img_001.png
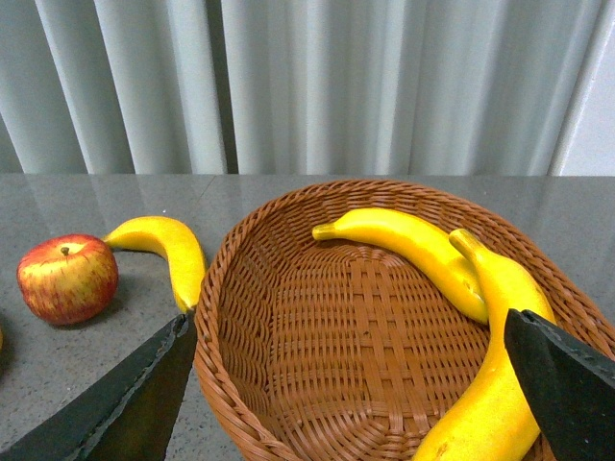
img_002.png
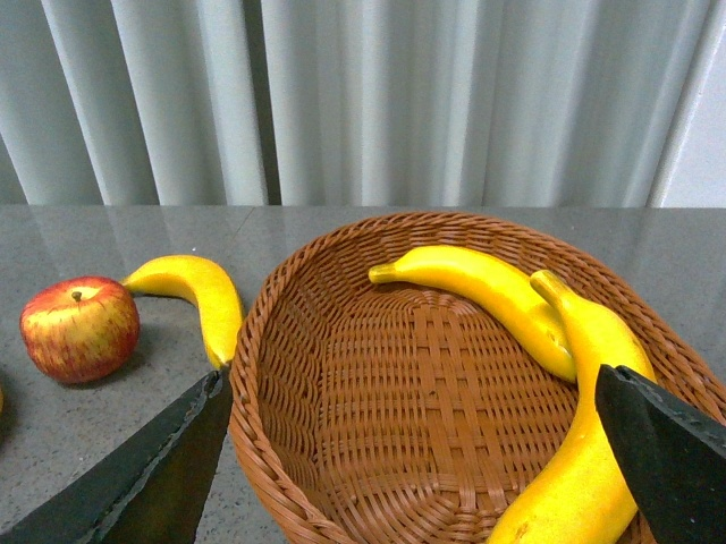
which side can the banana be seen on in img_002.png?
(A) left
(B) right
A

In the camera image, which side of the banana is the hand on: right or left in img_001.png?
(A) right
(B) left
A

